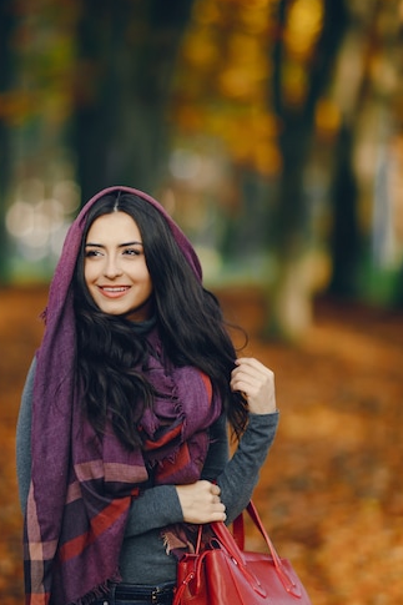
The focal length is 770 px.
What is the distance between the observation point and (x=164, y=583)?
85.0 inches

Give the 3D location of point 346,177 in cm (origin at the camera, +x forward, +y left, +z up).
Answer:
(1492, -279, 241)

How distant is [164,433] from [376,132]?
13.3 m

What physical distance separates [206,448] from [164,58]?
7466 mm

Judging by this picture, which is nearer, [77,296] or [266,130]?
[77,296]

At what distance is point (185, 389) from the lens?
2.20 metres

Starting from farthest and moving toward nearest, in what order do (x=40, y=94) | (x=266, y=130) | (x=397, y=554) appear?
(x=266, y=130)
(x=40, y=94)
(x=397, y=554)

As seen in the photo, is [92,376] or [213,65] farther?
[213,65]

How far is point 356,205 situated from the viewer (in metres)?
15.1

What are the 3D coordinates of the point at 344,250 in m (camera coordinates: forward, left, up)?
(15.41, -2.86, 1.04)

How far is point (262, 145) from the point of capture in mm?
17494

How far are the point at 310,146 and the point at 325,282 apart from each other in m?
5.20

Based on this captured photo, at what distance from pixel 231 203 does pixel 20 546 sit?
22608 mm

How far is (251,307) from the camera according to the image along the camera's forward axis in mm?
14274

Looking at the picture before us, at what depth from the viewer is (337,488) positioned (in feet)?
21.5

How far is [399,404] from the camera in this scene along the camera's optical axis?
8.84 meters

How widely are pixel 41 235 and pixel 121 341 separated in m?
58.3

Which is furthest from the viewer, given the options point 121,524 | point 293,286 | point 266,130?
point 266,130

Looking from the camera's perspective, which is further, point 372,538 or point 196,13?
point 196,13

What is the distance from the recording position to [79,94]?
34.9 ft

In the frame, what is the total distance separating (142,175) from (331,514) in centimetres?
456

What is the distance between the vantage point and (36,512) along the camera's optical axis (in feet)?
6.88

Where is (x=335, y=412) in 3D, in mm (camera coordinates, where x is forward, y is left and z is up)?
(8654, -1496, -1232)
